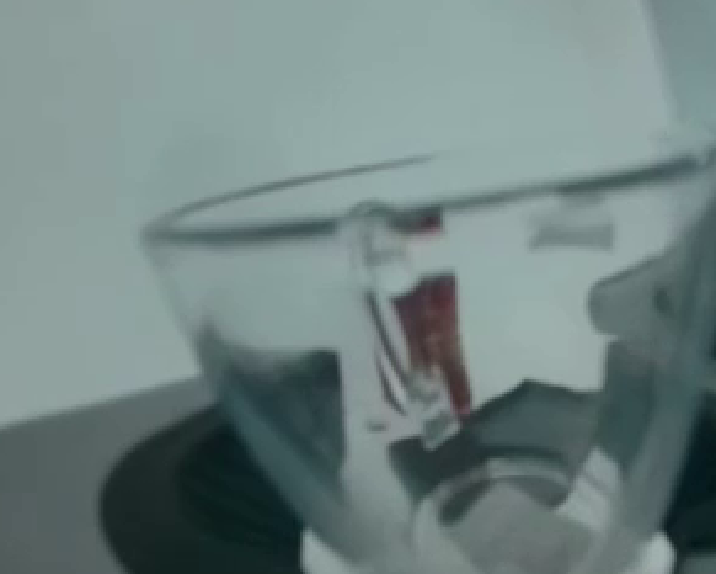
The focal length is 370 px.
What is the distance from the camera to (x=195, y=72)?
1.664 ft

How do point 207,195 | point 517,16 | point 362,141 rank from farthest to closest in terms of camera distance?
point 517,16 → point 362,141 → point 207,195

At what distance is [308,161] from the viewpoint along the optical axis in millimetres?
599

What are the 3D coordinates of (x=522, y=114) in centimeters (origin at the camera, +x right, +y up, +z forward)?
(41.3, 43.5, 81.2)

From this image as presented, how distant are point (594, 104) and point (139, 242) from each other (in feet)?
4.252

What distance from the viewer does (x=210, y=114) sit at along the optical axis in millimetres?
526

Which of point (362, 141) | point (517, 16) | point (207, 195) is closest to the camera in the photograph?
point (207, 195)

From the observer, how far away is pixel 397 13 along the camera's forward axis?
639 mm

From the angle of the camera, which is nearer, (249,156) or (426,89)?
(249,156)

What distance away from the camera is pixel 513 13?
78.1cm

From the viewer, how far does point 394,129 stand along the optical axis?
661 mm

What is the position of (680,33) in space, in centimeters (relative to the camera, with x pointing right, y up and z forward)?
(92.5, 71.1, 63.6)

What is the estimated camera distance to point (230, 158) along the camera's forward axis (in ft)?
1.796

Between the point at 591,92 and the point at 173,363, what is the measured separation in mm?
1346

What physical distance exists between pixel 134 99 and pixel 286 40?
0.867 feet

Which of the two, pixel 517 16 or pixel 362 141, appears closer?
pixel 362 141

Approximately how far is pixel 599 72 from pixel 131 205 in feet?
4.313

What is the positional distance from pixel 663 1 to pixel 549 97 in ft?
1.739

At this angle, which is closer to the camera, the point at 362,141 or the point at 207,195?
the point at 207,195

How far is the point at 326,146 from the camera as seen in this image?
610 mm

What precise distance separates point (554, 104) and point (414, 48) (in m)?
0.505

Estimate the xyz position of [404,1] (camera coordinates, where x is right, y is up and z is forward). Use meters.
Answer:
(0.067, 0.603, 0.641)

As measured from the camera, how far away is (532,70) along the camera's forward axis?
820 mm
